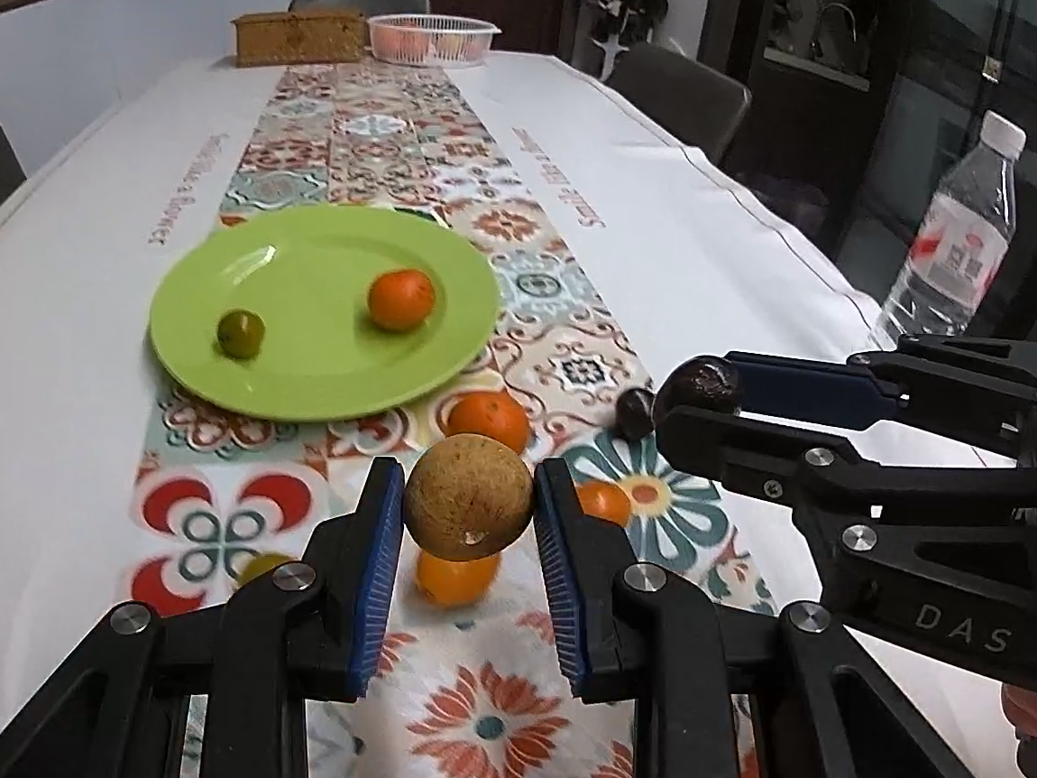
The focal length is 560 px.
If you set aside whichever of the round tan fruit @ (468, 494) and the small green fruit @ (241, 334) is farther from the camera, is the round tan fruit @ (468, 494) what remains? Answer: Yes.
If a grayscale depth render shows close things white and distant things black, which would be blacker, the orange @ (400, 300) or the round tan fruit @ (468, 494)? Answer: The orange.
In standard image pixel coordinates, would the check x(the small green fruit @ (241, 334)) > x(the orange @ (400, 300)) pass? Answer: No.
